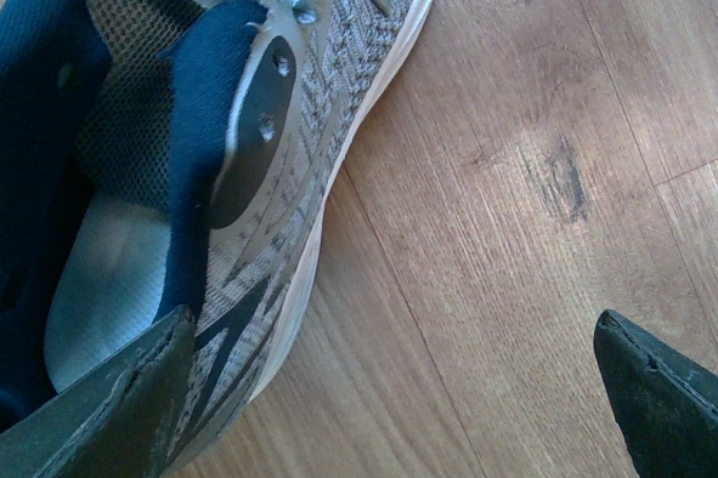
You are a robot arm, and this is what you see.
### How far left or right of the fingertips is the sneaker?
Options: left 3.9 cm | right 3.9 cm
left 3.9 cm

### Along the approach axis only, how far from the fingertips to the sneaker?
1.3 cm.

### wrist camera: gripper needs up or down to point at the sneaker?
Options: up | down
up

